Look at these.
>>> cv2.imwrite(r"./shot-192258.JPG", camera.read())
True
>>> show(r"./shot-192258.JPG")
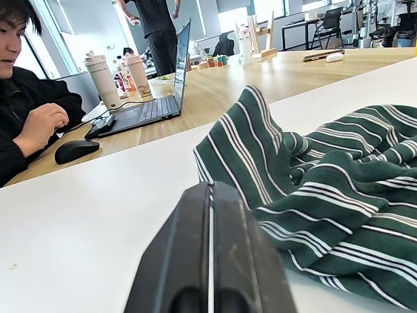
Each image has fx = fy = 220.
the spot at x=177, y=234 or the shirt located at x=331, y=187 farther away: The shirt located at x=331, y=187.
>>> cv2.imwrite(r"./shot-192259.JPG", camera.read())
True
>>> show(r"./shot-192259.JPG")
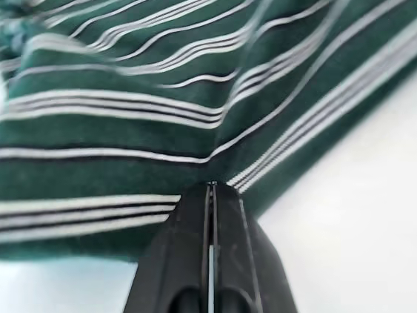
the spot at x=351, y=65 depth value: 12 cm.
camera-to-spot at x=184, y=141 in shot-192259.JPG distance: 10 cm.
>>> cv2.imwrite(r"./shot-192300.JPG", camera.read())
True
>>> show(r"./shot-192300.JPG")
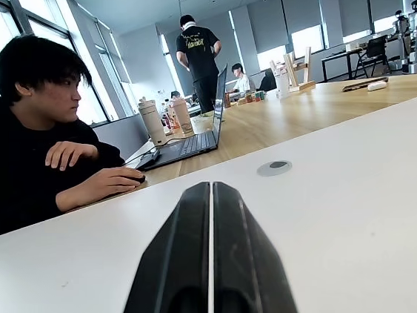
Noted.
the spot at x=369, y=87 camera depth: 70 cm.
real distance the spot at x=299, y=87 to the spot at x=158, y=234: 127 cm.
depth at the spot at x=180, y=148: 75 cm.
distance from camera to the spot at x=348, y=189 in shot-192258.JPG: 15 cm.
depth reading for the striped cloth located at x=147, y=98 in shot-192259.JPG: 10 cm.
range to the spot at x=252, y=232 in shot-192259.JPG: 6 cm.
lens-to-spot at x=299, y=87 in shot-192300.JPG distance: 117 cm.
